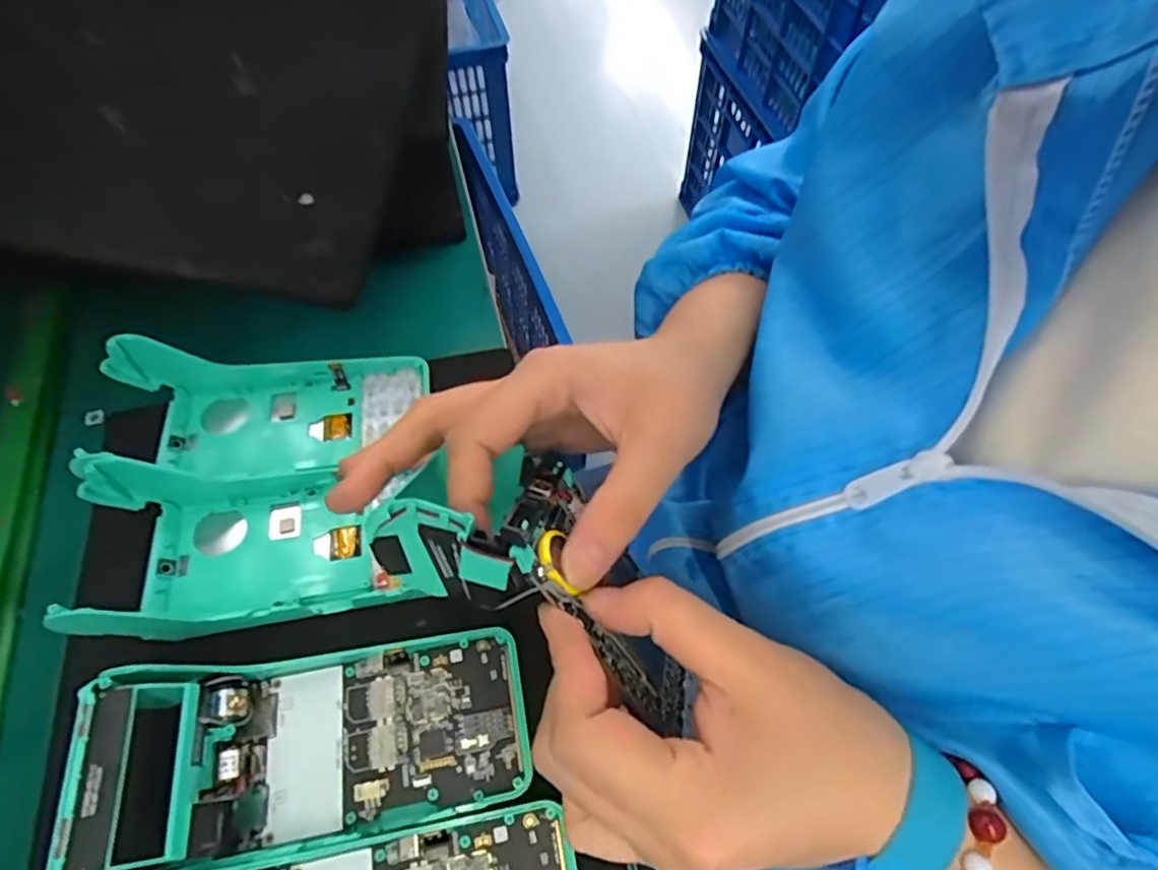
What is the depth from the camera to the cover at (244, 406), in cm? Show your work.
Edges: (100, 363), (428, 390)
Actual size across the view ≈ 18.7 cm
Size in the image = √((428 − 100)² + (390 − 363)²) = 329 px
Focal length ≈ 620 px
Distance = focal length × actual size / size in the image = 620 × 18.7 / 329 = 35.2 cm
